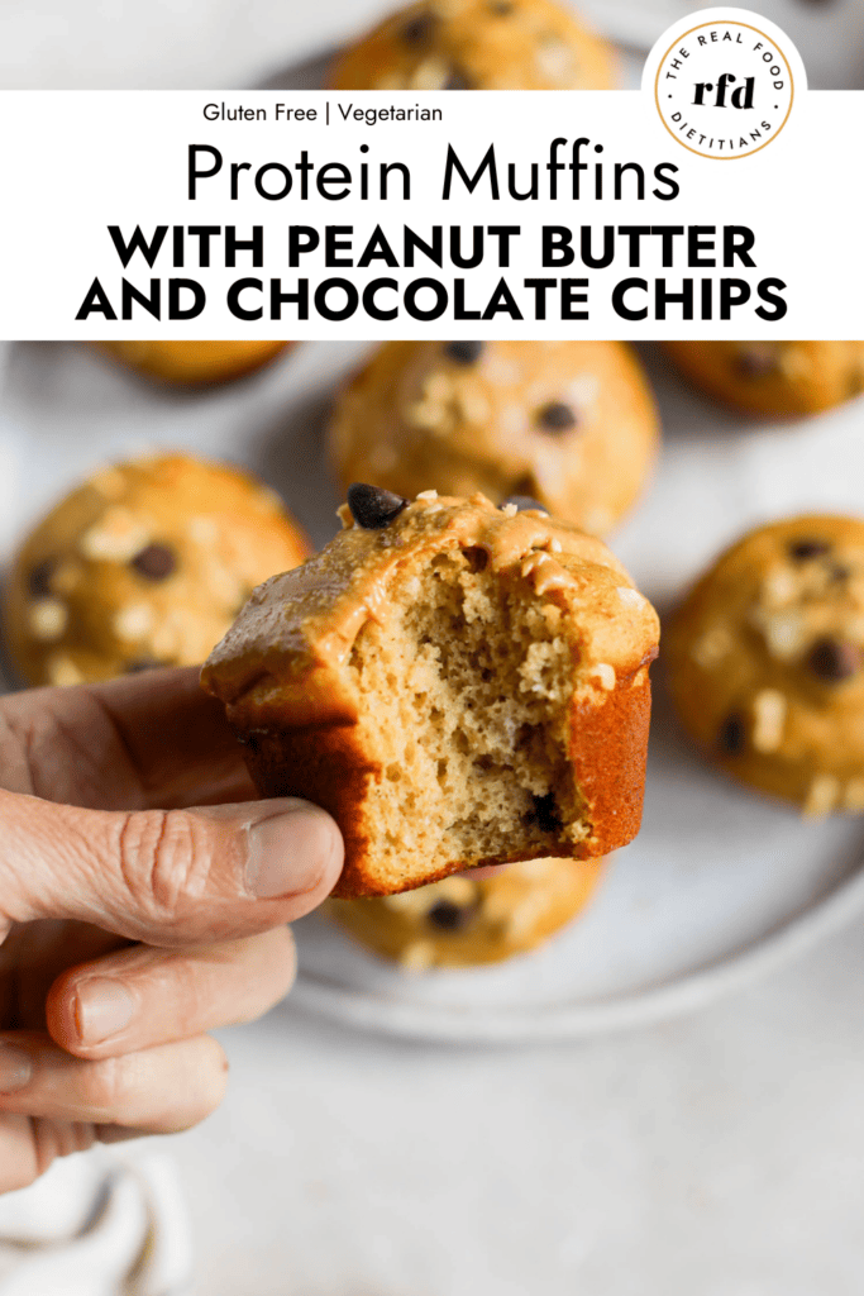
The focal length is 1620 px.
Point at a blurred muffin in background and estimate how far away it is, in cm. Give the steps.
Pixel: (501, 425)
Opposite edges: (335, 413), (657, 436)
Span in the image = √((657 − 335)² + (436 − 413)²) = 323 px
True span ≈ 7.0 cm
Depth = focal length × true span ÷ span in the image = 1620 × 7.0 ÷ 323 = 35.1 cm
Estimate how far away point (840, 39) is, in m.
0.38
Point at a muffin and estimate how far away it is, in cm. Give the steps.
Pixel: (447, 687)
Opposite edges: (210, 660), (645, 714)
Span in the image = √((645 − 210)² + (714 − 660)²) = 438 px
True span ≈ 6.4 cm
Depth = focal length × true span ÷ span in the image = 1620 × 6.4 ÷ 438 = 23.7 cm
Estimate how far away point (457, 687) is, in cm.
24.3
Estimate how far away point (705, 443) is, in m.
0.39
